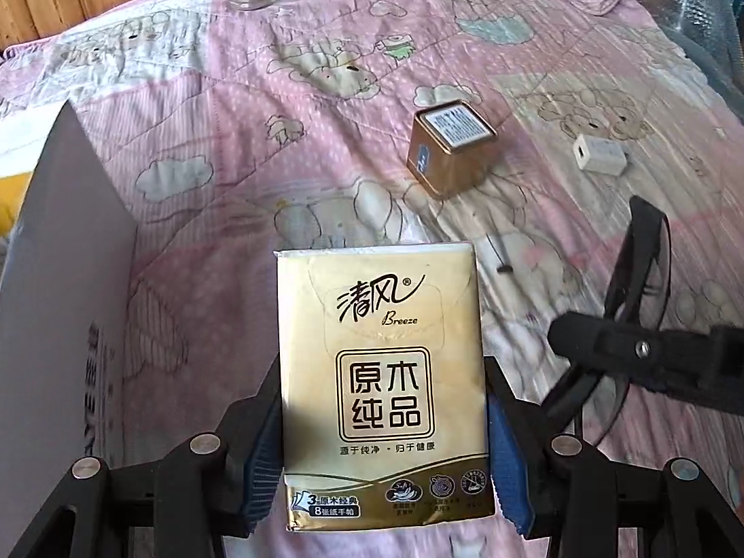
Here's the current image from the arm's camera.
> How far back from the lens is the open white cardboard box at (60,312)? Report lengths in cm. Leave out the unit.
15.4
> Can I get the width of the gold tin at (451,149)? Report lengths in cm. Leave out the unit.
6.8
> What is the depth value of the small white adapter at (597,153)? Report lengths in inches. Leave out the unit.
12.9
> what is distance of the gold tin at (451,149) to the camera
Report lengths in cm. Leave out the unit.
26.7
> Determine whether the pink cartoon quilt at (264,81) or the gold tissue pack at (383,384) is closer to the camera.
gold tissue pack
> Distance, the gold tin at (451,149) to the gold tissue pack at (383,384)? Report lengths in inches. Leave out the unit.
8.0
